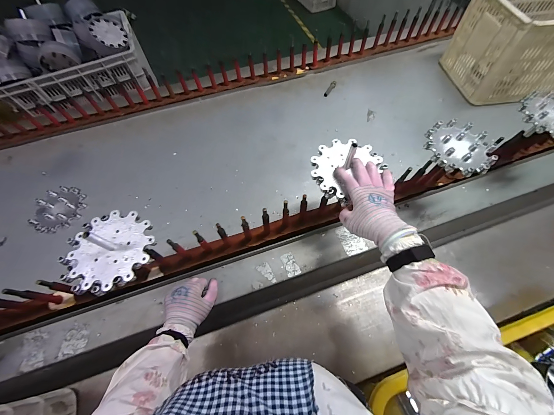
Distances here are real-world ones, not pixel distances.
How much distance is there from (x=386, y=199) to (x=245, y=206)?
39.1cm

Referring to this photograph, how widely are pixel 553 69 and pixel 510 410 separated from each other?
106.5 centimetres

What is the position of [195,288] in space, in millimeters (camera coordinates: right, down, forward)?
(-182, 181, 540)

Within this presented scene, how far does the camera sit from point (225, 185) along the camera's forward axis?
2.433 feet

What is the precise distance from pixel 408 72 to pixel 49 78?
1.669 meters

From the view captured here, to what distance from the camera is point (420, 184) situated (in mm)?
681

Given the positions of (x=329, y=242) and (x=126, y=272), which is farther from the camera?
(x=329, y=242)

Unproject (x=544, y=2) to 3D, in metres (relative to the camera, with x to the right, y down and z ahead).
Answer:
(1.035, -0.794, 0.940)

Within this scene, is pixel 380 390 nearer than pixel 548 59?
Yes

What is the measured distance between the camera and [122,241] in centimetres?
45.2

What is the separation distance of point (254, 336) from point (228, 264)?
24.3 centimetres

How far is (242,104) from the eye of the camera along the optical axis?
2.962ft

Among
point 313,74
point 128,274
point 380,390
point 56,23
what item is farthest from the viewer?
point 56,23

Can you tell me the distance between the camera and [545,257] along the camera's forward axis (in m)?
0.752

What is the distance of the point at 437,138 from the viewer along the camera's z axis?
1.844 ft

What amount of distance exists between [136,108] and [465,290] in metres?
1.094

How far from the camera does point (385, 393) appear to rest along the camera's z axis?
0.530 metres

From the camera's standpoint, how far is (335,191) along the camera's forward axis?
48.5cm

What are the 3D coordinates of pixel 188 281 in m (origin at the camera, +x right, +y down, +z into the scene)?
(-0.212, 0.176, 0.579)

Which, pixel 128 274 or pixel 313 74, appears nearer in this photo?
pixel 128 274

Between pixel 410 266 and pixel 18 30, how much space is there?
185.7 centimetres

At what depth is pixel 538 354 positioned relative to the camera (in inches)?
29.07

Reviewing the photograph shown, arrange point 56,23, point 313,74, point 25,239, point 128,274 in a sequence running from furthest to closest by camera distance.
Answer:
point 56,23 > point 313,74 > point 25,239 > point 128,274
